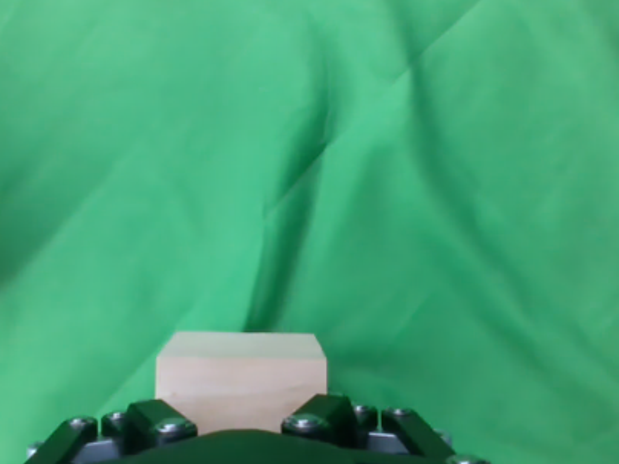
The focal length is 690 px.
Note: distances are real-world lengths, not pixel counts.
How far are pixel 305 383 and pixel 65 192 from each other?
193mm

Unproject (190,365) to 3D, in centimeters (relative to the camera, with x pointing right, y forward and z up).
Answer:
(-2.9, 16.6, -3.2)

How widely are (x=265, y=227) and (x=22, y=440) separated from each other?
0.477 ft

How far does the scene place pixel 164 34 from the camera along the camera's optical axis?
0.32m

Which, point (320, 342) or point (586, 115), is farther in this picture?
point (586, 115)

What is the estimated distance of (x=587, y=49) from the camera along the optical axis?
0.35 m

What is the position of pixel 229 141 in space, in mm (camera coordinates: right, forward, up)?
(-38, 324, 43)

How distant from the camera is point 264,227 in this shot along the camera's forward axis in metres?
0.32

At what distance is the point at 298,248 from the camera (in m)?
0.32

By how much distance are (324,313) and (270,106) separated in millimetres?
101

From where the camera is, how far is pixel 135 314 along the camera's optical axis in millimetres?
313

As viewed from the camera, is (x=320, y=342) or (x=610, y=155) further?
(x=610, y=155)

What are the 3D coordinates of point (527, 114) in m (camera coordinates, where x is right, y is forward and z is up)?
(0.104, 0.342, 0.057)

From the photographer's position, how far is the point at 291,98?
0.33m

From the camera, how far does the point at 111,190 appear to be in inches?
12.45

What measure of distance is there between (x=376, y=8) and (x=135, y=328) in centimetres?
19.0

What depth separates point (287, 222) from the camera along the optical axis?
1.061 feet

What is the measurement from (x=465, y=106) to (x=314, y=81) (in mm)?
73

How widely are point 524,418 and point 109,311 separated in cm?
19.7

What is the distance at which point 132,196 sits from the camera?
31.7 cm
